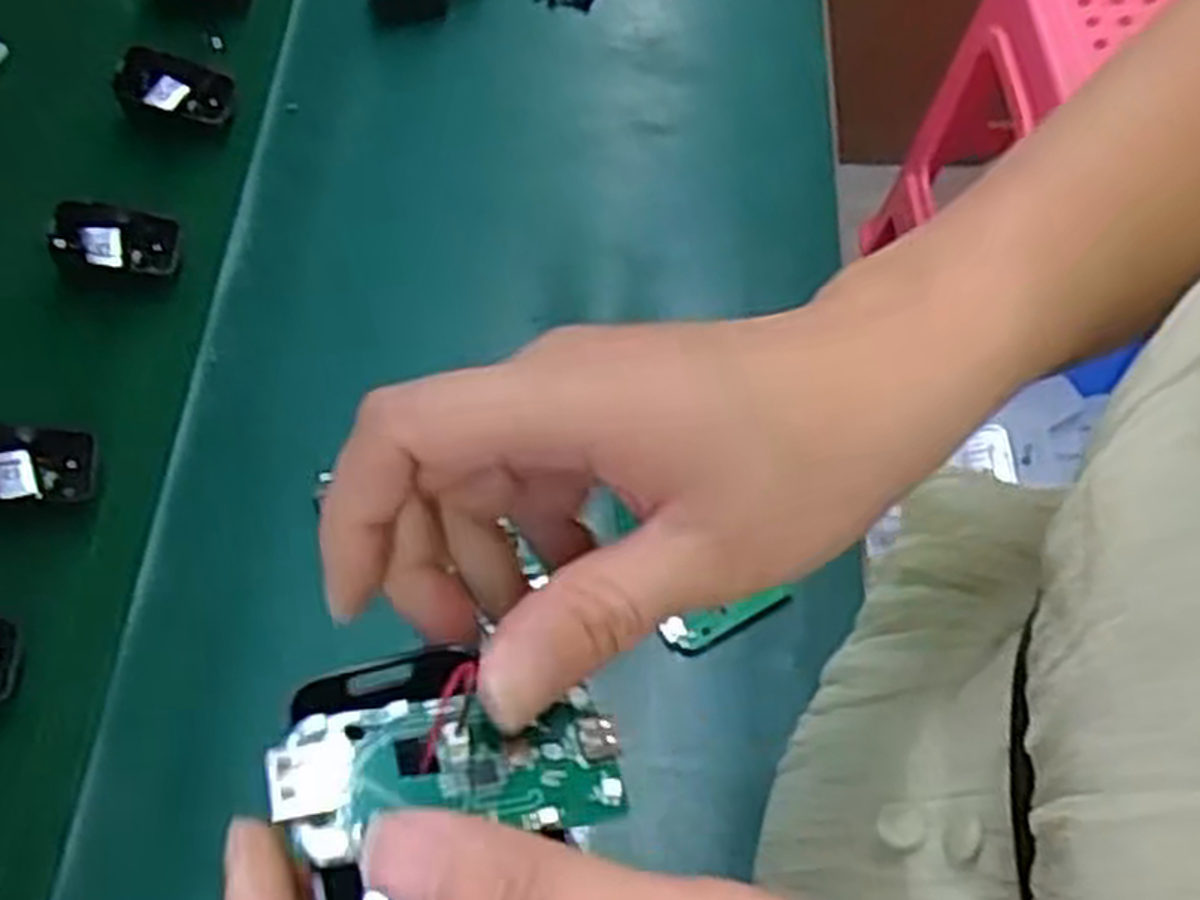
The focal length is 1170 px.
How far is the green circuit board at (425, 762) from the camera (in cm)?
21.5
